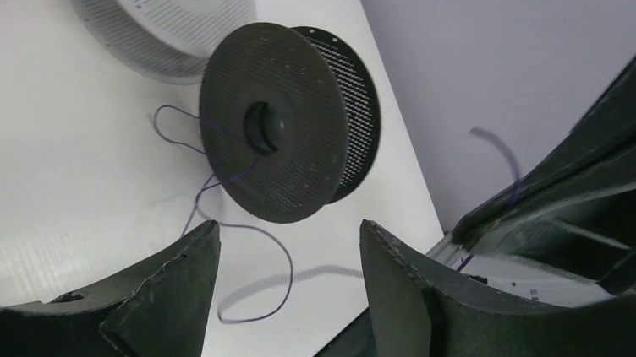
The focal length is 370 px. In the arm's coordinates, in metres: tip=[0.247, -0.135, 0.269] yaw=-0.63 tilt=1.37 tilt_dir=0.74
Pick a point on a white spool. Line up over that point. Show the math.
White spool: pixel (160, 19)
Spot straight below the gripper: (88, 288)
Error right in the image ~ -0.010 m, ignoring height (the point only appears right of the landing spot because of the viewpoint)
Error up in the image ~ 0.249 m
Image right, in the arm's axes = (cos(yaw), sin(yaw)) = (cos(-0.63), sin(-0.63)) = (0.808, -0.589)
Image up, in the arm's axes = (-sin(yaw), cos(yaw)) = (0.589, 0.808)
Move = error right * image right + error up * image up = -0.010 * (0.808, -0.589) + 0.249 * (0.589, 0.808) = (0.139, 0.207) m
Goal = tip + move = (0.247, -0.135) + (0.139, 0.207) = (0.386, 0.072) m
Length of the move = sqrt(0.139**2 + 0.207**2) = 0.249 m
Lined up before moving (within 0.02 m)? 0.249 >= 0.02, so no
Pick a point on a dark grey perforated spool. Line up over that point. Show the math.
Dark grey perforated spool: pixel (289, 97)
Spot straight below the gripper: (88, 288)
Error right in the image ~ 0.091 m
Error up in the image ~ 0.165 m
Image right, in the arm's axes = (cos(yaw), sin(yaw)) = (cos(-0.63), sin(-0.63)) = (0.808, -0.589)
Image up, in the arm's axes = (-sin(yaw), cos(yaw)) = (0.589, 0.808)
Move = error right * image right + error up * image up = 0.091 * (0.808, -0.589) + 0.165 * (0.589, 0.808) = (0.171, 0.080) m
Goal = tip + move = (0.247, -0.135) + (0.171, 0.080) = (0.418, -0.055) m
Length of the move = sqrt(0.171**2 + 0.080**2) = 0.189 m
Lined up before moving (within 0.02 m)? 0.189 >= 0.02, so no
